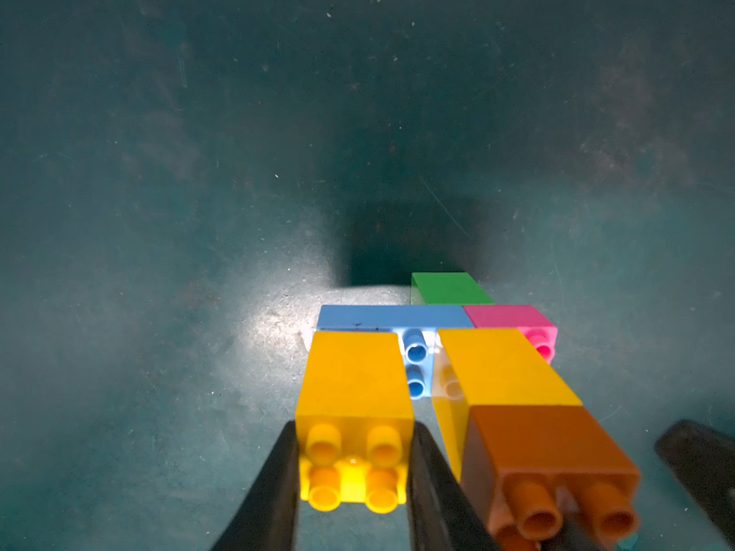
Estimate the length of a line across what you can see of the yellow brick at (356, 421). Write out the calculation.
Physical size ≈ 3.1 cm
Endpoints: (296, 420), (413, 423)
Apparent size = √((413 - 296)² + (423 - 420)²) = 117 px
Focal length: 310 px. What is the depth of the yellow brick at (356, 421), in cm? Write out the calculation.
Depth = focal length × physical size / apparent size = 310 × 3.1 / 117 = 8.2 cm
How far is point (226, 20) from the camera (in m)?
0.136
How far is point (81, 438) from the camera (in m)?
0.205
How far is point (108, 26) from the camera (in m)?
0.137
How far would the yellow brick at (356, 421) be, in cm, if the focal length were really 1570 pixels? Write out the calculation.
Depth = focal length × physical size / apparent size = 1570 × 3.1 / 117 = 41.6 cm
